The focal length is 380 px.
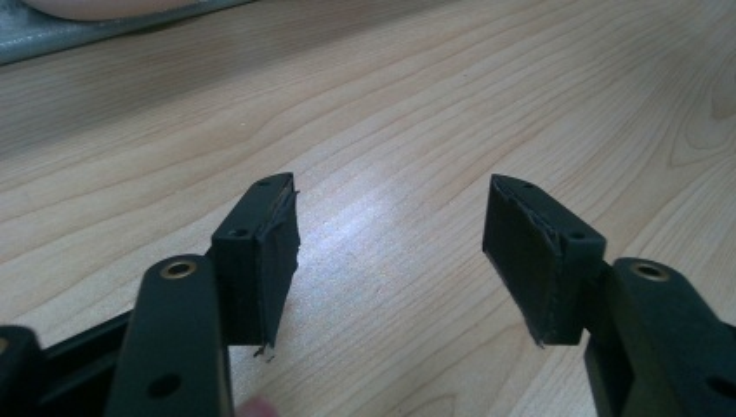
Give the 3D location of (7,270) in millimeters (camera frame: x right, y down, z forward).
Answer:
(-109, 19, 113)

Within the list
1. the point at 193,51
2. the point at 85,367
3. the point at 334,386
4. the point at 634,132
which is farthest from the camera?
the point at 634,132

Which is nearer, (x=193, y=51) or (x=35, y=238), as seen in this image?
(x=35, y=238)

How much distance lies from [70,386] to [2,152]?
0.375ft

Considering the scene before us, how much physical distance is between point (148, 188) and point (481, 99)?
160mm

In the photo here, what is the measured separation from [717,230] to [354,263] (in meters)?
0.186

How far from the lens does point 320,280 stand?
132 millimetres

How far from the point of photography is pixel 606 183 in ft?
0.612

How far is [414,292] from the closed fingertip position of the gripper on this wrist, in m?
0.048

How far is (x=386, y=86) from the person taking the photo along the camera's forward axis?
18.7cm

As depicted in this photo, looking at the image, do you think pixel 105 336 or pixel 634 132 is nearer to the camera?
pixel 105 336

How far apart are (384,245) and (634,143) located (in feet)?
0.532

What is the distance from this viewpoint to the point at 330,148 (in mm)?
161

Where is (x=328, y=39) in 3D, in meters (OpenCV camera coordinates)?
(-0.020, -0.088, 0.194)

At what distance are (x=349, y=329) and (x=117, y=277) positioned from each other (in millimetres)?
76

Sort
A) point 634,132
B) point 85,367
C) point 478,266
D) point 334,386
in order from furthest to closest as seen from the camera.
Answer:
point 634,132 → point 478,266 → point 334,386 → point 85,367

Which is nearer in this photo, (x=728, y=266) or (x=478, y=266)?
(x=478, y=266)

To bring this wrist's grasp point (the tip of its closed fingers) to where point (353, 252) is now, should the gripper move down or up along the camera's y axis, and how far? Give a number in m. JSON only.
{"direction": "down", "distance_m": 0.021}

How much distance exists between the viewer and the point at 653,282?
66mm

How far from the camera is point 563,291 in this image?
76 millimetres

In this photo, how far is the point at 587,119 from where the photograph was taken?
0.209 meters

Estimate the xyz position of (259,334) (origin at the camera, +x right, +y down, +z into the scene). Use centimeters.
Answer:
(-2.3, 2.7, 8.0)

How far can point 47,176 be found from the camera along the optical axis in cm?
12.9

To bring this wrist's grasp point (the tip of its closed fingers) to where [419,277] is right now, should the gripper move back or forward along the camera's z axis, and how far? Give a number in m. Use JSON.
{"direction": "forward", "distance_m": 0.033}

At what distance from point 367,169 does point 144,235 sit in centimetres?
8.6

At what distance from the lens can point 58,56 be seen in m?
0.154

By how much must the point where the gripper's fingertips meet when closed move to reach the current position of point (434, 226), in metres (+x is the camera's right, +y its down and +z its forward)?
(0.022, 0.012, 0.045)
